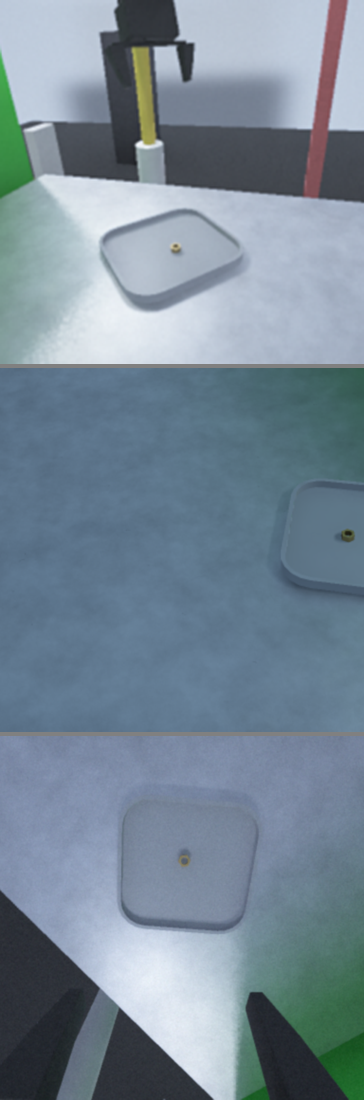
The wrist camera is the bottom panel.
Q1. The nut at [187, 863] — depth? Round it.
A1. Approx. 36 centimetres

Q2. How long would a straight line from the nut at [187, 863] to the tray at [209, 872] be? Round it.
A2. Approx. 4 centimetres

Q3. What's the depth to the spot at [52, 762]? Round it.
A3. Approx. 32 centimetres

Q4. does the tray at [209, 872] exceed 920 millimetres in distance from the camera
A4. No

